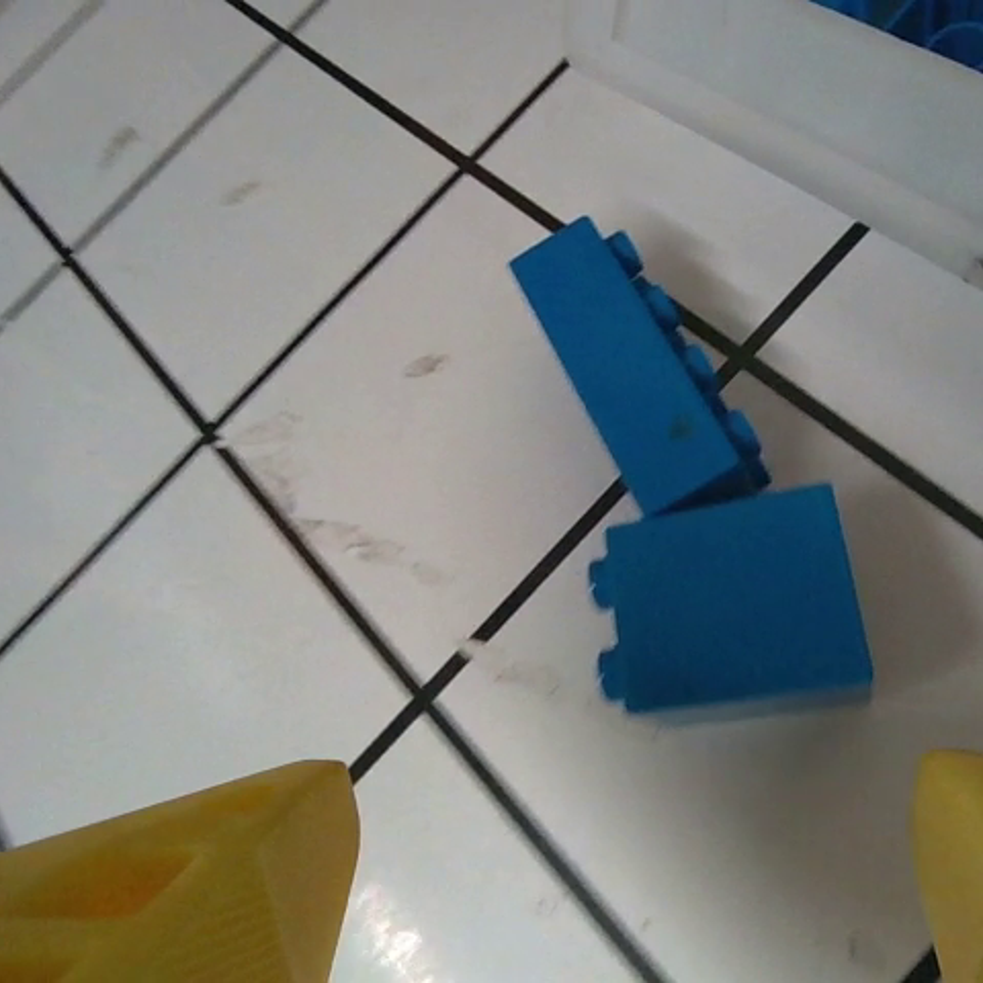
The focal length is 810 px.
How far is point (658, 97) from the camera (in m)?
0.17
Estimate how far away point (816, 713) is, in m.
0.15
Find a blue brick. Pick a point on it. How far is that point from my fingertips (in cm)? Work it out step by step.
Where the fingertips would meet: at (627, 798), depth ≈ 9.3 cm
Blue brick: at (685, 451), depth ≈ 13.8 cm
Ahead = object depth - fingertip depth = 13.8 - 9.3 = 4.5 cm
Right of the fingertips ≈ 1.1 cm
Down from the fingertips ≈ -4.3 cm
Distance = √(ahead² + right² + down²) = √(4.5² + 1.1² + (-4.3)²) = 6.3 cm
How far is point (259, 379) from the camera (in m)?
0.21
